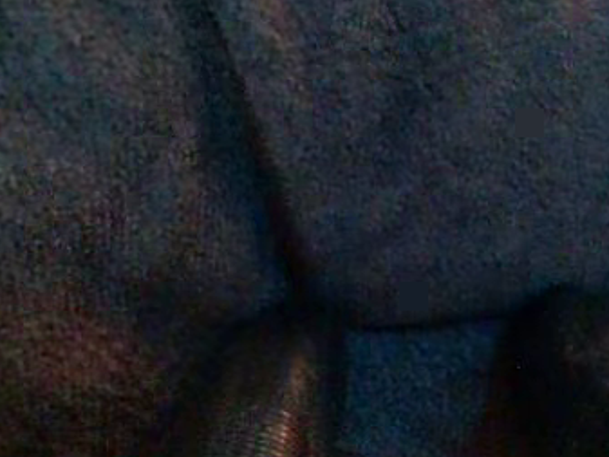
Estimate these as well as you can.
The distance from the camera to the point at [28, 89] is 7.3 cm.
Along the camera's viewing axis, the point at [192, 298] is 8.7 cm out.
Measured from the camera, the point at [562, 382] is 7.7 cm away.
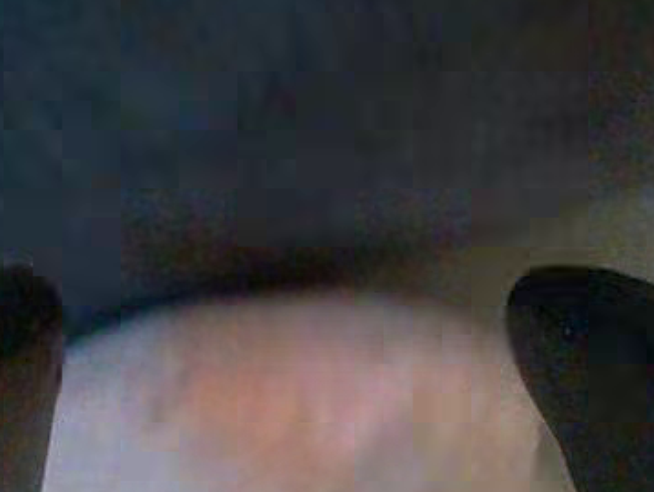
The distance from the camera to the point at [17, 319] is 8.0 cm.
Along the camera's viewing axis, the point at [333, 469] is 12.9 cm out.
Measured from the camera, the point at [632, 350] is 8.0 cm away.
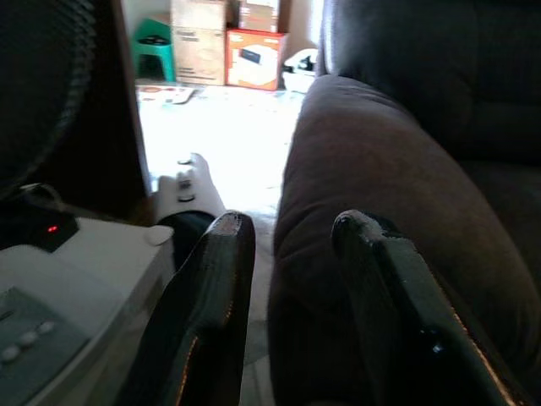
The distance from the camera to the point at [99, 324] is 41.0 cm.
Along the camera's viewing axis, the point at [260, 216] is 122.8 cm out.
Measured from the camera, the point at [320, 123] is 49.0 cm away.
